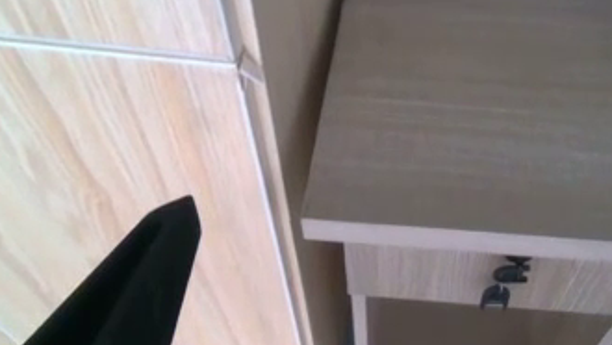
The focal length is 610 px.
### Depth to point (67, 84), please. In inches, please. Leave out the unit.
18.5

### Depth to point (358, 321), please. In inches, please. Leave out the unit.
26.6

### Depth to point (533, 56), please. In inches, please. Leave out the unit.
22.6

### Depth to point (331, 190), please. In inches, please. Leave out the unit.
19.3

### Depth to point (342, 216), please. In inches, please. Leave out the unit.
18.6

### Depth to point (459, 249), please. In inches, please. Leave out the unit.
18.4

